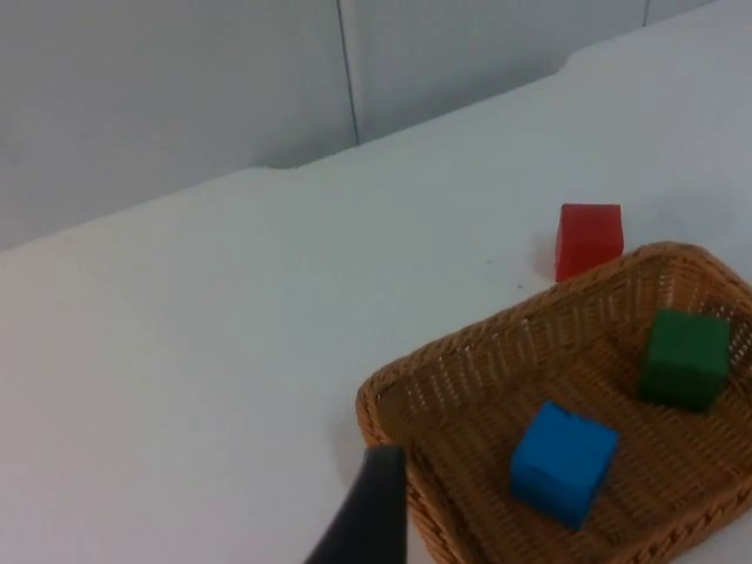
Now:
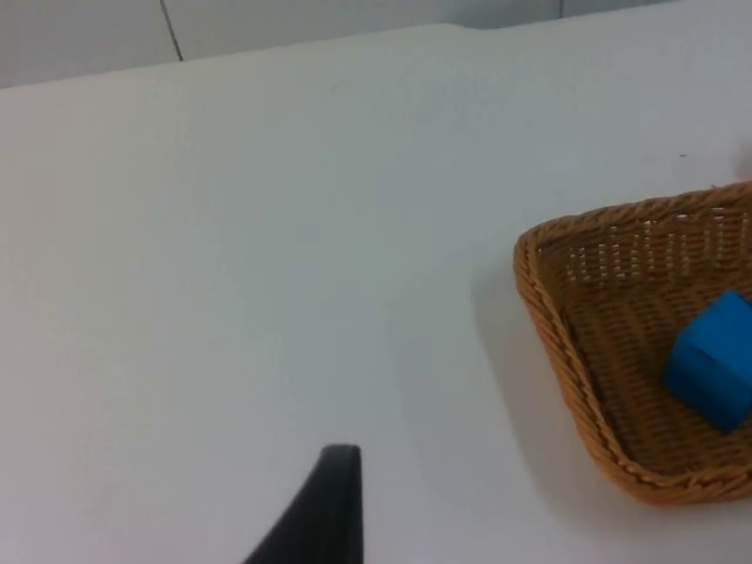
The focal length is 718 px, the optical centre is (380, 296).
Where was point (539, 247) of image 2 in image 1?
[378, 395]
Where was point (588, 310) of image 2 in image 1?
[436, 436]
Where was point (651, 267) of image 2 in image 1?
[480, 383]
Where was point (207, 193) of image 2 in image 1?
[46, 395]
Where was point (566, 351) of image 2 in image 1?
[420, 500]
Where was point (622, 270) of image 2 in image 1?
[456, 393]
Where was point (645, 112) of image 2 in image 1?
[448, 225]
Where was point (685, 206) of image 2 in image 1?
[495, 328]
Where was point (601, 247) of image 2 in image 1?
[433, 378]
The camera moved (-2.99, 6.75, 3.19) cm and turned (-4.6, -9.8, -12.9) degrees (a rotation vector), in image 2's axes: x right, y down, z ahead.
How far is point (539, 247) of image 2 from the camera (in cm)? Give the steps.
Same point in image 1: (378, 395)
Lens distortion: small
With the camera's turn undone = (378, 395) rotated by (4.6, 9.8, 12.9) degrees = (485, 349)
Parallax in y = 349 - 247 = 102 px
Pixels from centre = 349 - 296 = 53 px
Depth = (focal length * move down - pixels from centre * move ahead) / parallax = (718 * 6.75 - 53 * 3.19) / 102 = (4846.5 - 169.07) / 102 = 4677.43 / 102 = 45.9 cm
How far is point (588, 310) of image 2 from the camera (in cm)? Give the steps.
Same point in image 1: (436, 436)
Lens distortion: small
With the camera's turn undone = (436, 436) rotated by (4.6, 9.8, 12.9) degrees = (533, 403)
Parallax in y = 403 - 310 = 93 px
Pixels from centre = 403 - 296 = 107 px
Depth = (focal length * move down - pixels from centre * move ahead) / parallax = (718 * 6.75 - 107 * 3.19) / 93 = (4846.5 - 341.33) / 93 = 4505.17 / 93 = 48.4 cm
